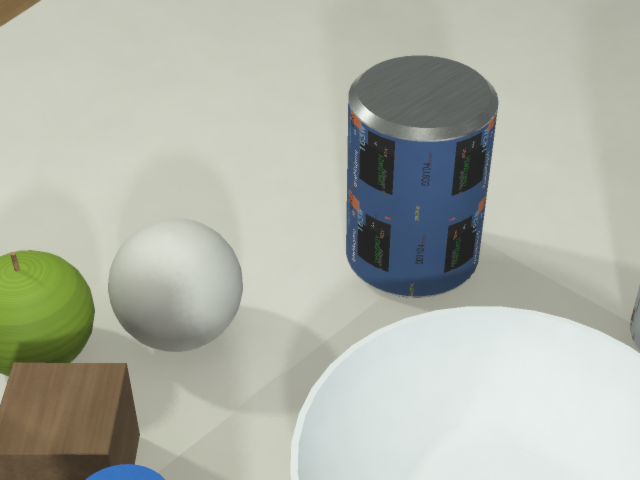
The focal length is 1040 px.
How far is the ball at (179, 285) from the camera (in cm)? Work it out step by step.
Real span: about 6.5 cm
Edges: (108, 285), (242, 285)
Span in pixels = 242 - 108 = 134 px
Depth = focal length * real span / span in pixels = 1040 * 6.5 / 134 = 50.4 cm
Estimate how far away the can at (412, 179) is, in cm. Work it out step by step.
Real span: about 12.6 cm
Edges: (398, 295), (428, 56)
Span in pixels = sqrt((428 - 398)^2 + (295 - 56)^2) = 241 px
Depth = focal length * real span / span in pixels = 1040 * 12.6 / 241 = 54.4 cm
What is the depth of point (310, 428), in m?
0.445
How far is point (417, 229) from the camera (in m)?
0.522
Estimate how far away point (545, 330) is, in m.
0.490
